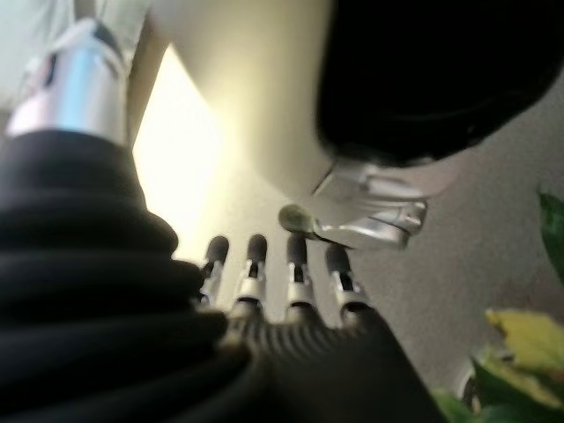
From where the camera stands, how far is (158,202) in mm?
696

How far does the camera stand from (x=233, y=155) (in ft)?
2.249

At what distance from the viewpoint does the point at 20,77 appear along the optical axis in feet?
1.288

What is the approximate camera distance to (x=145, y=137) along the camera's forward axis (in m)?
0.639

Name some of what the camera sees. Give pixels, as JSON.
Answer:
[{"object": "green plant", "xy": [521, 352]}]

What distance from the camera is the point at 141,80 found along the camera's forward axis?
0.560m

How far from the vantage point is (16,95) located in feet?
1.291
